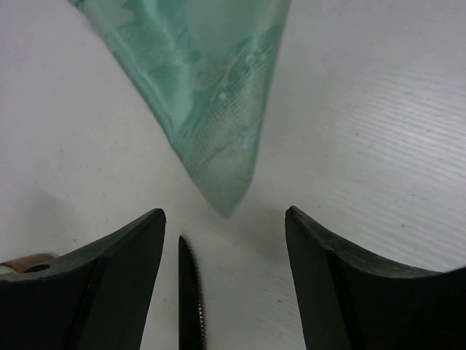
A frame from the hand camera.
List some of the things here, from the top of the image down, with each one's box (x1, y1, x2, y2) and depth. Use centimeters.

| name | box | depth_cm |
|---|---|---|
| green cloth | [70, 0, 290, 215] | 19.1 |
| black serrated strip | [178, 236, 207, 350] | 19.3 |

